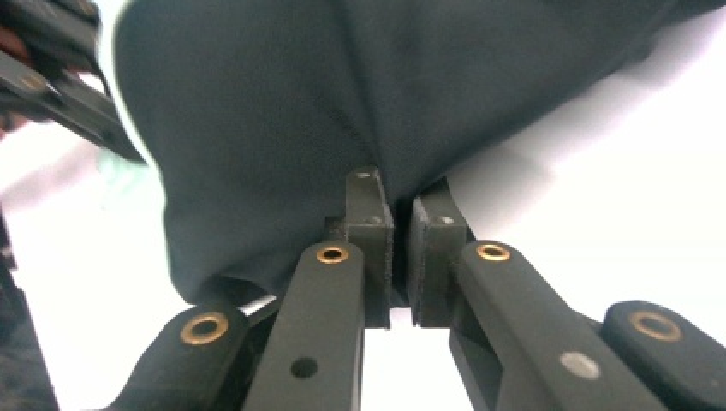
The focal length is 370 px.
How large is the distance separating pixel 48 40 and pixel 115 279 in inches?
4.80

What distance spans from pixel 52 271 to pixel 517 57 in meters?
0.283

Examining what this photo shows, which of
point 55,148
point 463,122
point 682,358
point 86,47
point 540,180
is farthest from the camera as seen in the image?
point 55,148

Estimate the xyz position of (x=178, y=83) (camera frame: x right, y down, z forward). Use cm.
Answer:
(-6.7, -4.4, 13.5)

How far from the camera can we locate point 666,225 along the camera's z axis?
0.112m

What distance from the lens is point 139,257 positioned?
0.664 feet

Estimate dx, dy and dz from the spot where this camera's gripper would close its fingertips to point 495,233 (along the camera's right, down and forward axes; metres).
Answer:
(0.038, 0.004, 0.019)

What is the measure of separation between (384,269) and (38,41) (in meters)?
0.193

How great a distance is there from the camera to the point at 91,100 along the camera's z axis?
0.488 feet

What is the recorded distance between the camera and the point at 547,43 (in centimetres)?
11.1

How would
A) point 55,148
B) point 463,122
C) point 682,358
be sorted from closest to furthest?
point 682,358 → point 463,122 → point 55,148

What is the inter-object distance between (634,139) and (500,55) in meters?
0.055

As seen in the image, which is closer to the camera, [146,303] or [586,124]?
[586,124]

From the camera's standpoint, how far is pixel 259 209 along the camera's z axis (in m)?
0.135

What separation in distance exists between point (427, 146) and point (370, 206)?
3.0cm

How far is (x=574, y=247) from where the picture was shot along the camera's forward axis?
0.120 meters

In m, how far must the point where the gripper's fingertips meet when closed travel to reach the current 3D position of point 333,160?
0.032

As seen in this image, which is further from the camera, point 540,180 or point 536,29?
point 540,180

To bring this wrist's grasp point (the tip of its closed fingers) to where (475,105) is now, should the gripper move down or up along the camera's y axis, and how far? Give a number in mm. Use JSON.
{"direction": "up", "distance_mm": 36}

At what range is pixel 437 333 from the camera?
0.418 ft

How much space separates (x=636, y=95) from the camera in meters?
0.128

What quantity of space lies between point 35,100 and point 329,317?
160mm

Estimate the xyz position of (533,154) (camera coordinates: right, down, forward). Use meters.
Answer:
(0.062, -0.018, 0.135)

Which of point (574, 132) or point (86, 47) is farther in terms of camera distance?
point (86, 47)

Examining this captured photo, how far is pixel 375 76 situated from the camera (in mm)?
113

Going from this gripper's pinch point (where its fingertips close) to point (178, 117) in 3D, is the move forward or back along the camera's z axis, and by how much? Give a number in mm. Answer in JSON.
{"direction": "forward", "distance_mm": 26}

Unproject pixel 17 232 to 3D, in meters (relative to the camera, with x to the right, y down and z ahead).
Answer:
(-0.247, 0.019, 0.265)
